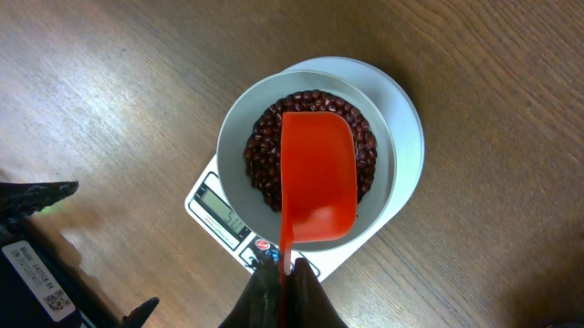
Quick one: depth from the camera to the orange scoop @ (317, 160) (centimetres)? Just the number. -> 10.8
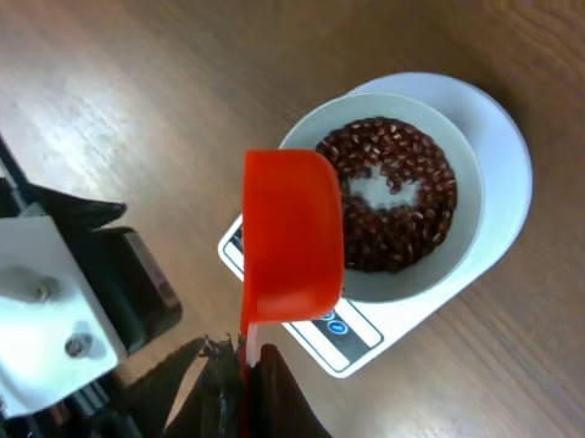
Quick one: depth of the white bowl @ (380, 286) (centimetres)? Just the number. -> 24.3
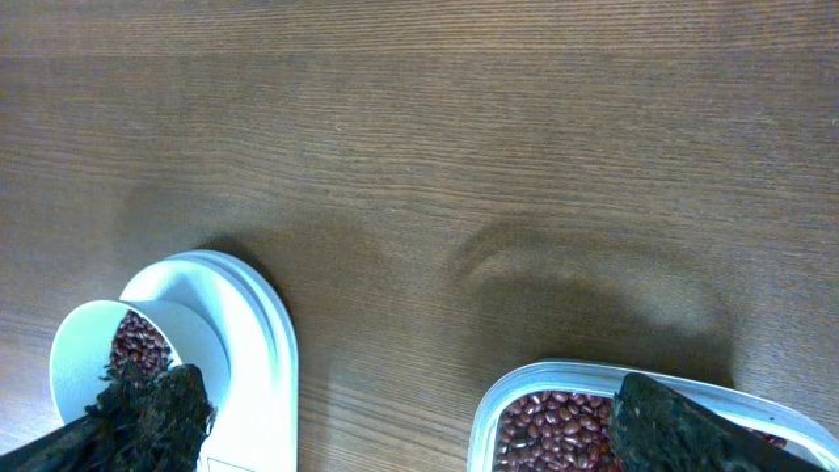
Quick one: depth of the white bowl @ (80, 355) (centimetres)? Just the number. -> 29.3
